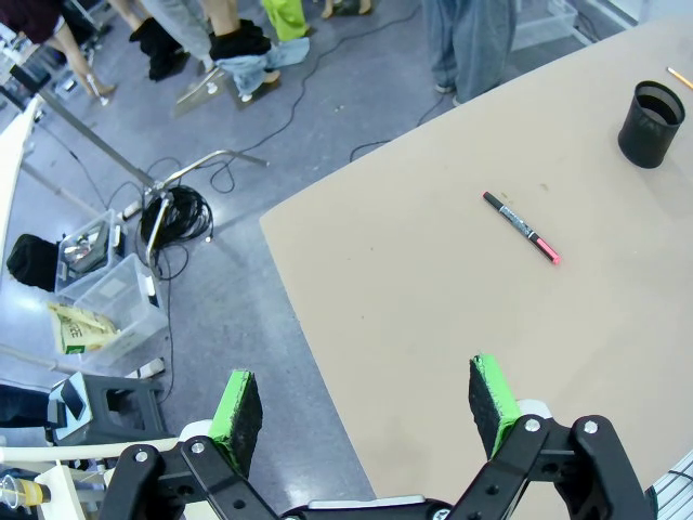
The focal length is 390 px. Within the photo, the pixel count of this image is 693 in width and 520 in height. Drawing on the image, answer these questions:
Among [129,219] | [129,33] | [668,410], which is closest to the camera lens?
[668,410]

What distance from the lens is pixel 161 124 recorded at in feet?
7.315

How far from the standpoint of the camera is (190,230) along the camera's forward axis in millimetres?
1827

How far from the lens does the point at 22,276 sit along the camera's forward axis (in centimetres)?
170.8

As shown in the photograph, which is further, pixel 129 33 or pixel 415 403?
pixel 129 33

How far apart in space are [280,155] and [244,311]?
0.761 metres

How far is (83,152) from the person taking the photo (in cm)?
254.4

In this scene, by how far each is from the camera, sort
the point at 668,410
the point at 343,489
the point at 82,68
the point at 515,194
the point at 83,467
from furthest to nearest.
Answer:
the point at 82,68
the point at 83,467
the point at 343,489
the point at 515,194
the point at 668,410

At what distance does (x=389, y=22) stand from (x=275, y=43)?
72.8 centimetres

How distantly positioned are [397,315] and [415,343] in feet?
0.136

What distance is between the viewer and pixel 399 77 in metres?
1.787

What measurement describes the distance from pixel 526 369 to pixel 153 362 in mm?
1641

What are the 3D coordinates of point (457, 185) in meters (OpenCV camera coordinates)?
(0.152, -0.108, 0.512)

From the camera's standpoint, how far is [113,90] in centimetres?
266.4

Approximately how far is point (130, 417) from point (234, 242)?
97.3cm

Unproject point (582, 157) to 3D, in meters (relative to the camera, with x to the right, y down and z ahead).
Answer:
(0.334, -0.153, 0.472)

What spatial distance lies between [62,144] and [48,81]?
1814 millimetres

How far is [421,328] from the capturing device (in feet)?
1.507

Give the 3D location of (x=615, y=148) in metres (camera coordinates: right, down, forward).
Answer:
(0.393, -0.170, 0.460)

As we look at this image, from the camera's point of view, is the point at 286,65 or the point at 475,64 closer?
the point at 475,64

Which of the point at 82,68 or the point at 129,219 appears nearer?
the point at 129,219

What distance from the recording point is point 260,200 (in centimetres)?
175.6

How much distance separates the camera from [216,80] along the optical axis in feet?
7.254
